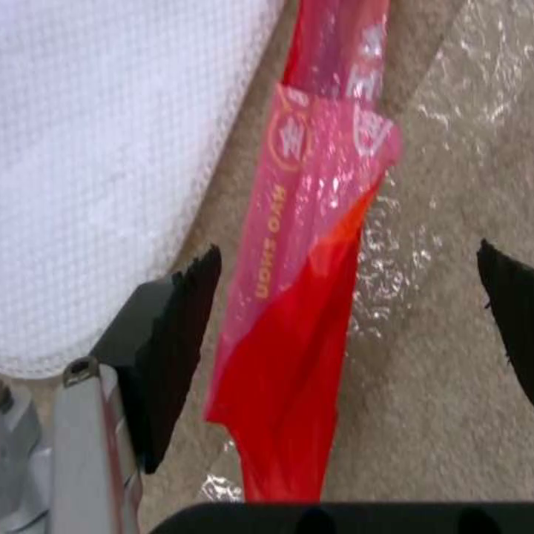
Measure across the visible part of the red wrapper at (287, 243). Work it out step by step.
Physical span ≈ 4.4 cm
Endpoints: (242, 233), (358, 259)
Span in pixels = √((358 − 242)² + (259 − 233)²) = 119 px
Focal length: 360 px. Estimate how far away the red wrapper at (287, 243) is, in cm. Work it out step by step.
Depth = focal length × physical span / span in pixels = 360 × 4.4 / 119 = 13.3 cm
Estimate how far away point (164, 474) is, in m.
0.16
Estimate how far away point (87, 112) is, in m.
0.15
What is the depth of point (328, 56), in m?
0.15
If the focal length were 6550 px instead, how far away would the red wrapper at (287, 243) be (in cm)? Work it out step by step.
Depth = focal length × physical span / span in pixels = 6550 × 4.4 / 119 = 242.2 cm
